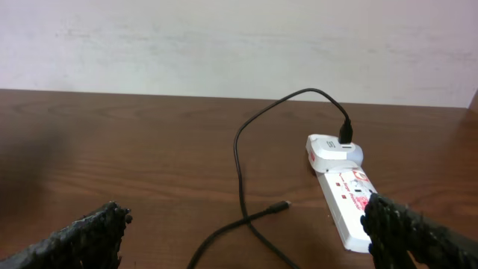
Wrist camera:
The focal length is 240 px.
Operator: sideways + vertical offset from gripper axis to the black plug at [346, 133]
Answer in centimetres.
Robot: The gripper should go 15.0 centimetres to the right and 6.8 centimetres down.
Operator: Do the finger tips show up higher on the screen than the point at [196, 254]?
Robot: Yes.
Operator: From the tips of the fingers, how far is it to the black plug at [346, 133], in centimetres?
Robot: 28.7 centimetres away.
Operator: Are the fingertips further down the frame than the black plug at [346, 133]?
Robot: Yes.
